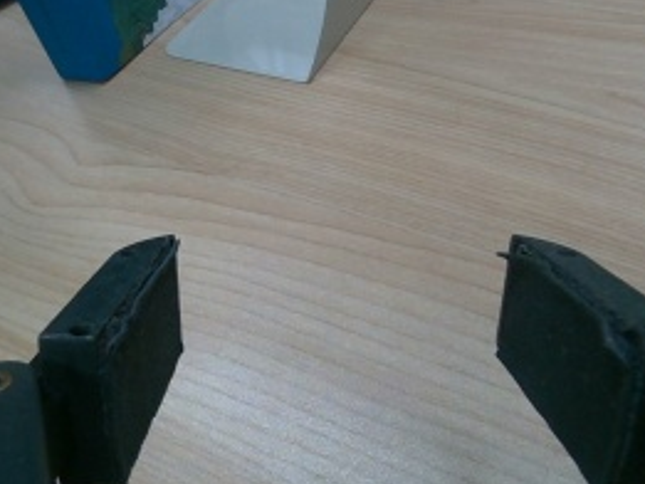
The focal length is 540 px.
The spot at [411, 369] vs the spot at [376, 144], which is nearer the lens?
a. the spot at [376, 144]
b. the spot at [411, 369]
b. the spot at [411, 369]
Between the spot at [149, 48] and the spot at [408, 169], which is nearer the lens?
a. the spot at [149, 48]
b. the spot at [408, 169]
b. the spot at [408, 169]
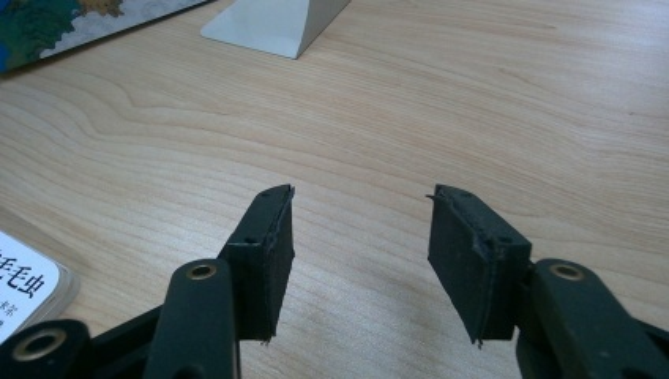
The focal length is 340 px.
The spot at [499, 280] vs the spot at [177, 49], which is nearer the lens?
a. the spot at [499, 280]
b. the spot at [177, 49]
a. the spot at [499, 280]
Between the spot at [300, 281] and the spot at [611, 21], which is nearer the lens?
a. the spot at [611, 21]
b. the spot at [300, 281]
b. the spot at [300, 281]
